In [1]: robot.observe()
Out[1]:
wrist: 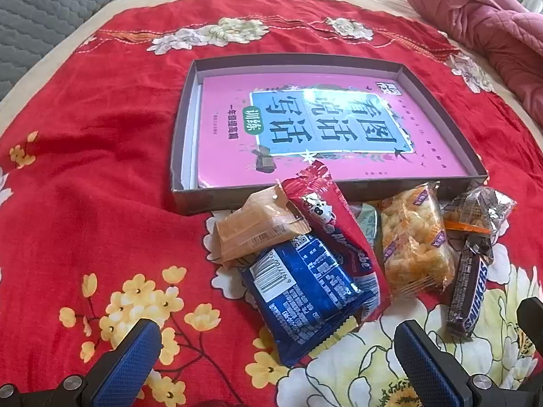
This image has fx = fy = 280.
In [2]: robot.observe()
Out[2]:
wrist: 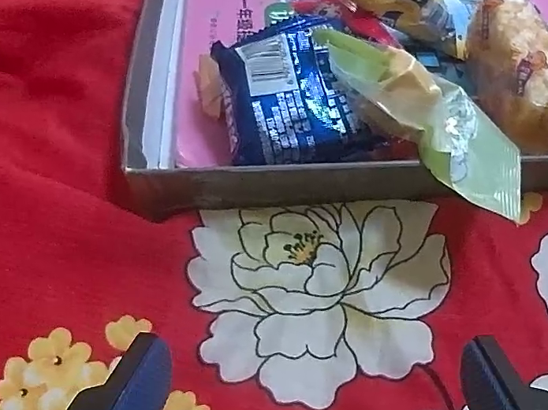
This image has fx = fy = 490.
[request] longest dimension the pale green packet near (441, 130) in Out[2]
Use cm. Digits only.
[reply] 9.0
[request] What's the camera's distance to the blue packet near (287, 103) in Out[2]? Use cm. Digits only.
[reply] 19.3
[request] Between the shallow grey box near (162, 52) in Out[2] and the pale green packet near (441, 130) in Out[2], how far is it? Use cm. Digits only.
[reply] 14.8
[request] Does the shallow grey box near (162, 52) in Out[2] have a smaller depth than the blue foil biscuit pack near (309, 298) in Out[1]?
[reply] no
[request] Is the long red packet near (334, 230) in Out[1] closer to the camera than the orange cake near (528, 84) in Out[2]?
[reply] yes
